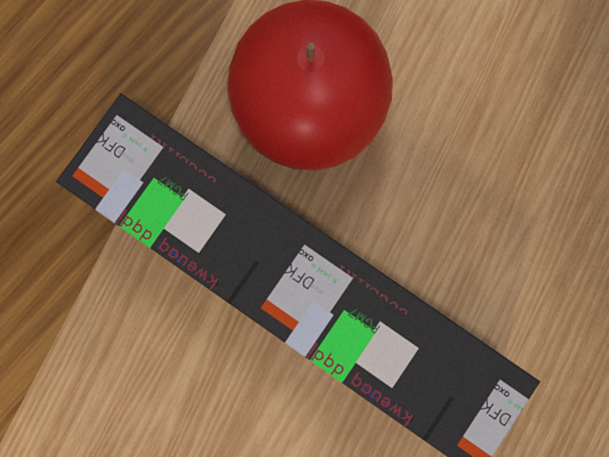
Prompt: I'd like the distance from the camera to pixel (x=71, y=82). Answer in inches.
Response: 10.0 inches

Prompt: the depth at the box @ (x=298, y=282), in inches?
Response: 8.1 inches

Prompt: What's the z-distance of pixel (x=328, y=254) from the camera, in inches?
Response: 8.2 inches

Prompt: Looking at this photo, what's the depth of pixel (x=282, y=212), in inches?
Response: 8.2 inches

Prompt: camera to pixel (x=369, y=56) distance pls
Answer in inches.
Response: 7.7 inches

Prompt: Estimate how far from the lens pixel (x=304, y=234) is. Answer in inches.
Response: 8.2 inches

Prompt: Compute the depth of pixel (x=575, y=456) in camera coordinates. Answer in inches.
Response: 9.4 inches

